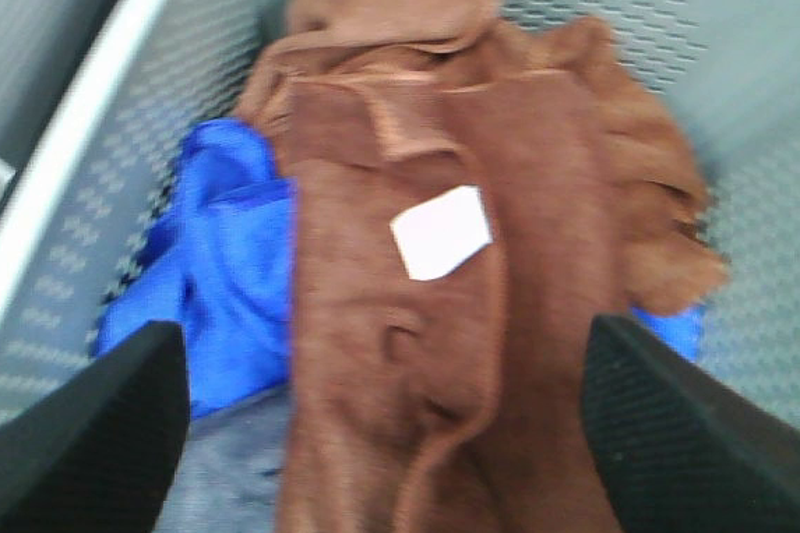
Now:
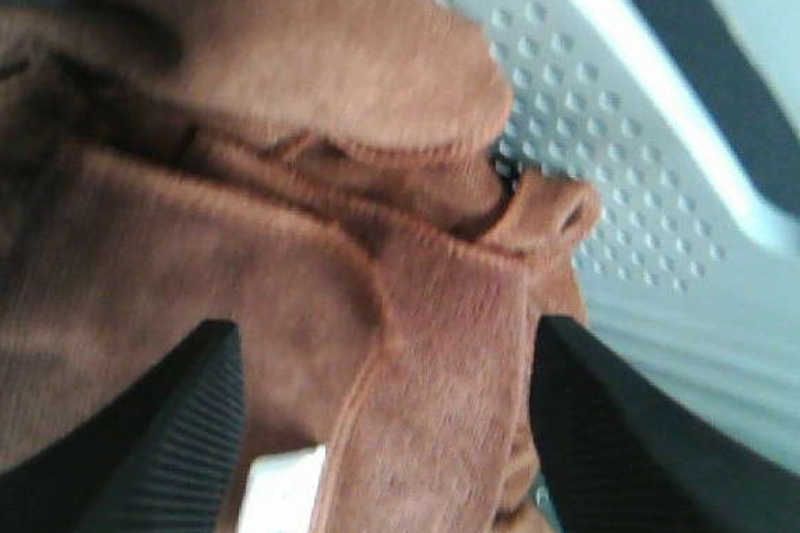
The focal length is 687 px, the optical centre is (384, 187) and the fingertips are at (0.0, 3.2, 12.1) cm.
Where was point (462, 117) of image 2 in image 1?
out of view
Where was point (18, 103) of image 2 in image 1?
[294, 86]
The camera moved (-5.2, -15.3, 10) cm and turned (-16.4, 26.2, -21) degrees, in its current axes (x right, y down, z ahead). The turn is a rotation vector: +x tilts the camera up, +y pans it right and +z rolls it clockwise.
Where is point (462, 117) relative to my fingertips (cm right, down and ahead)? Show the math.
Same point in image 1: out of view, so can't triangulate
Depth by eye ≈ 15.9 cm
Right of the camera = (x − centre x) × depth / focal length = (462 − 384) × 15.9 / 687 = 1.8 cm
Down from the camera = (y − centre y) × depth / focal length = (117 − 187) × 15.9 / 687 = -1.6 cm
Offset = (right, down, depth) − fingertips = (1.8, -1.6, 15.9) − (0.0, 3.2, 12.1) = (1.8, -4.8, 3.8) cm
Is that point where the fingertips would close? no
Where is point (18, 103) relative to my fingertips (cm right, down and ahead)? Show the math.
Same point in image 1: (294, 86)
Lens distortion: small
With the camera's turn undone = (294, 86) rotated by (16.4, -26.2, 21) degrees = (5, -273)
Parallax in y = -273 − 103 = -376 px
Pixels from centre = -273 − 187 = -460 px
Depth = (focal length × move down − pixels from centre × move ahead) / parallax = (687 × (-15.3) − (-460) × 10) / (-376) = (-10511.1 − (-4600)) / (-376) = -5911.1 / (-376) = 15.7 cm
Right of the camera ≈ -8.2 cm
Down from the camera ≈ -1.9 cm
Offset = (right, down, depth) − fingertips = (-8.2, -1.9, 15.7) − (0.0, 3.2, 12.1) = (-8.2, -5.1, 3.6) cm
Is that point where the fingertips would close? no
